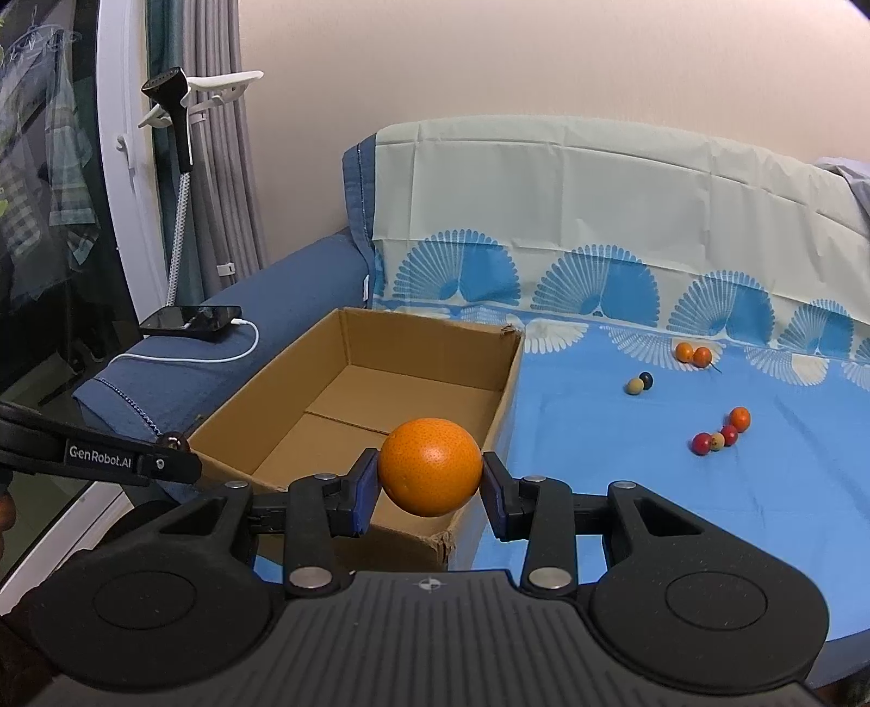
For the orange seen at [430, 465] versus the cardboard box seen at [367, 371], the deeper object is the cardboard box.
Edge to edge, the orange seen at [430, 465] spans 3.3 cm.
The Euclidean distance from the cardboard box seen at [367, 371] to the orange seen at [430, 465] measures 52.3 cm.
